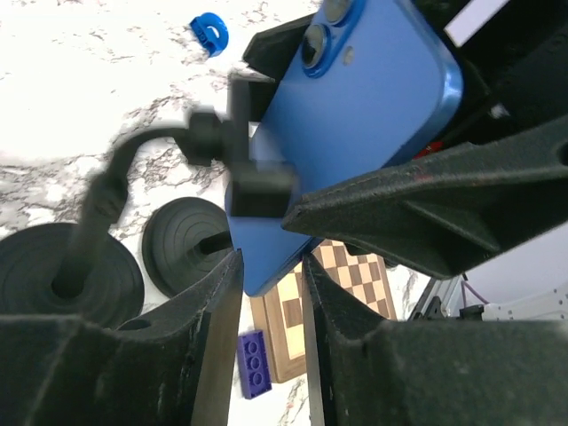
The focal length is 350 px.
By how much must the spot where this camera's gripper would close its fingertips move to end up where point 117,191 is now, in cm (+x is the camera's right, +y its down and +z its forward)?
(-7.0, -3.1, 0.8)

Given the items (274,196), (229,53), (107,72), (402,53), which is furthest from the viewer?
(229,53)

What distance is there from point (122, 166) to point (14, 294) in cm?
16.0

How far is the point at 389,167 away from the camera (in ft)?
0.334

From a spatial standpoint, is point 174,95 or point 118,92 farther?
point 174,95

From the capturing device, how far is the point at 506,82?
0.136m

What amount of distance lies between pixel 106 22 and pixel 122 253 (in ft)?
0.819

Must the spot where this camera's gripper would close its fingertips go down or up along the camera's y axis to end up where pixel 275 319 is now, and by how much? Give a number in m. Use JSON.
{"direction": "down", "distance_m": 0.096}

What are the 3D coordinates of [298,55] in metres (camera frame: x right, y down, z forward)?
(0.005, -0.067, 0.142)

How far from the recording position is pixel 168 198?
0.358 metres

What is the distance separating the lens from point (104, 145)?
0.324 m

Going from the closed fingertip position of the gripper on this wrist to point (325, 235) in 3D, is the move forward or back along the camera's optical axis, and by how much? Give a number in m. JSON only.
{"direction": "back", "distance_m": 0.036}

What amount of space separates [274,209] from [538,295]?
0.944 meters

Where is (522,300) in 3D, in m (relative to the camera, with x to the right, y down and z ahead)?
(0.589, 0.208, 0.858)

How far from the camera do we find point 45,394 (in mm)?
33

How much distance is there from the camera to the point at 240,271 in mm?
142

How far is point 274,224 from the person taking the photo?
158 millimetres

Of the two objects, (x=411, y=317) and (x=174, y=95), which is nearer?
(x=174, y=95)

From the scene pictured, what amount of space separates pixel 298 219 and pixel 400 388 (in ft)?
0.236

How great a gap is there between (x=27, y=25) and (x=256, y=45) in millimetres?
290

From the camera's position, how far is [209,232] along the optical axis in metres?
0.362

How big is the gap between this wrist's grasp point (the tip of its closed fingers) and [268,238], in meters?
0.017

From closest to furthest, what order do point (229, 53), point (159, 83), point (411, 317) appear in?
point (159, 83), point (229, 53), point (411, 317)

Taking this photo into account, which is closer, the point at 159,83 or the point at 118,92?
the point at 118,92

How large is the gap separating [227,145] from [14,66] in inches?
10.34

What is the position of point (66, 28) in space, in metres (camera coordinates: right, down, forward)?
(-0.210, -0.179, 0.327)

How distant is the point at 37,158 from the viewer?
281mm
